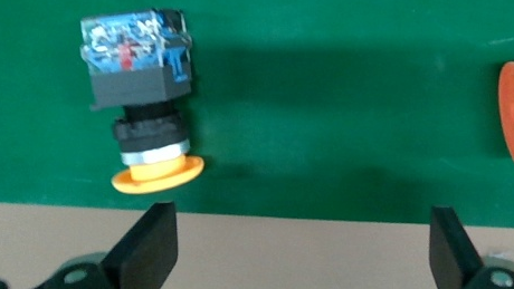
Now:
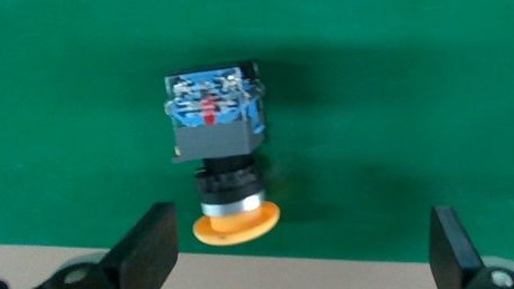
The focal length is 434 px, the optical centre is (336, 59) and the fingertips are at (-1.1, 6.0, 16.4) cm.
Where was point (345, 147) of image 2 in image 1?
[277, 101]
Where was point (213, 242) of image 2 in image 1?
[130, 191]
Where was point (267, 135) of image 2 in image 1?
[195, 88]
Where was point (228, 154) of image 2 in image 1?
[146, 101]
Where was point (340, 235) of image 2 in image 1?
[271, 192]
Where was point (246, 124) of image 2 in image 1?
[162, 70]
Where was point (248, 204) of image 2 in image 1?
[168, 153]
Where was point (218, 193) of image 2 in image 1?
[135, 141]
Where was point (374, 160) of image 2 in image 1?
[308, 114]
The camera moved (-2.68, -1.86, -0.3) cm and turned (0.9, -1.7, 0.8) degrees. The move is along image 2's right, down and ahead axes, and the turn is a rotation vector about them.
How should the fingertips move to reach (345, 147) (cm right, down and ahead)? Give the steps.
Match in image 1: (277, 101)
Lens distortion: small
Corrected for the turn = (277, 101) rotated by (-0.9, 1.7, -0.8) degrees = (291, 108)
Shift in x = 291 - 345 = -54 px
Pixels from centre = 291 - 336 = -45 px
Depth = (focal length · move right - pixels from centre · move ahead) / shift = (434 · (-2.68) - (-45) · (-0.3)) / (-54) = (-1163.12 - 13.5) / (-54) = -1176.62 / (-54) = 21.8 cm
Right of the camera = (x - centre x) · depth / focal length = (345 - 336) · 21.8 / 434 = 0.5 cm
Down from the camera = (y - centre y) · depth / focal length = (147 - 59) · 21.8 / 434 = 4.4 cm
From the fingertips = (right, down, depth) - fingertips = (0.5, 4.4, 21.8) - (-1.1, 6.0, 16.4) = (1.6, -1.6, 5.4) cm
Would closing now pinch that exact spot? no
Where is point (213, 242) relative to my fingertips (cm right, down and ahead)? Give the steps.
Match in image 1: (130, 191)
Lens distortion: small
Corrected for the turn = (130, 191) rotated by (-0.9, 1.7, -0.8) degrees = (146, 199)
Shift in x = 146 - 213 = -67 px
Pixels from centre = 146 - 336 = -190 px
Depth = (focal length · move right - pixels from centre · move ahead) / shift = (434 · (-2.68) - (-190) · (-0.3)) / (-67) = (-1163.12 - 57) / (-67) = -1220.12 / (-67) = 18.2 cm
Right of the camera = (x - centre x) · depth / focal length = (213 - 336) · 18.2 / 434 = -5.2 cm
Down from the camera = (y - centre y) · depth / focal length = (242 - 59) · 18.2 / 434 = 7.7 cm
From the fingertips = (right, down, depth) - fingertips = (-5.2, 7.7, 18.2) - (-1.1, 6.0, 16.4) = (-4.1, 1.7, 1.8) cm
Would closing now pinch that exact spot? no
